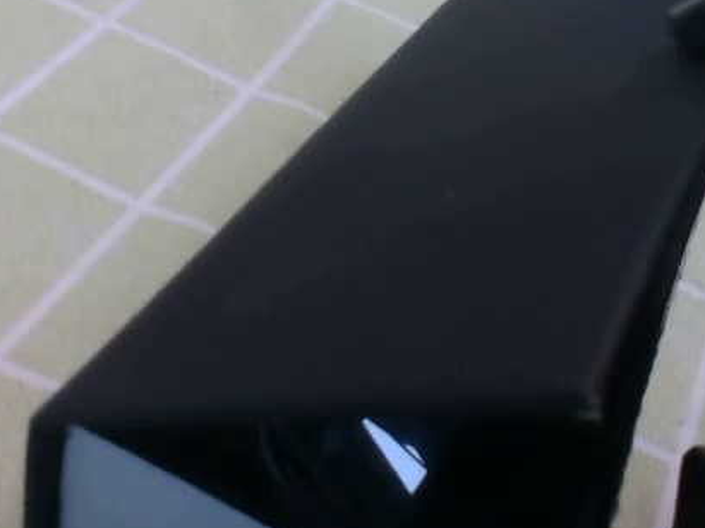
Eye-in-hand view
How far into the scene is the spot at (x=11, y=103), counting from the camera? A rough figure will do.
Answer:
Looks like 23 centimeters.
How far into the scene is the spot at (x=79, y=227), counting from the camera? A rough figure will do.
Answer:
Looks like 21 centimeters.
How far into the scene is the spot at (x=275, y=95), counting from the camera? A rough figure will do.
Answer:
Looks like 25 centimeters.
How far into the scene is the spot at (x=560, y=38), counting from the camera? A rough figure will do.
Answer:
Looks like 17 centimeters.
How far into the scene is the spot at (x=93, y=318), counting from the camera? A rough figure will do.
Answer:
Looks like 19 centimeters.
